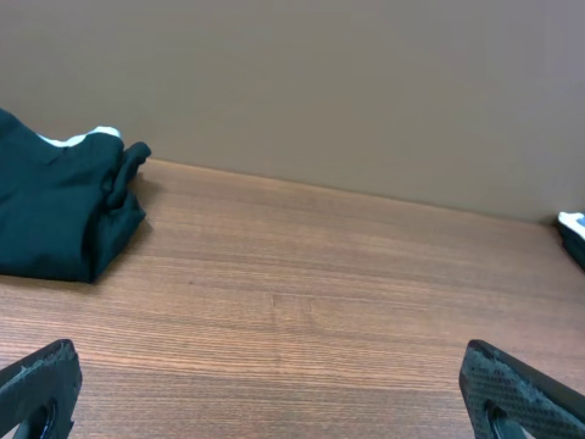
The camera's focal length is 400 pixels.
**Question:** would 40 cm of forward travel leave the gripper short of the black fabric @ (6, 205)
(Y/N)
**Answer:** N

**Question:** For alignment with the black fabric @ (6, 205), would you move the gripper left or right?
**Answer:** Left

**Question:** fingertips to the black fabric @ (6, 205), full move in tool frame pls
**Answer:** Left by 23.8 cm, then down by 7.0 cm, then forward by 24.9 cm

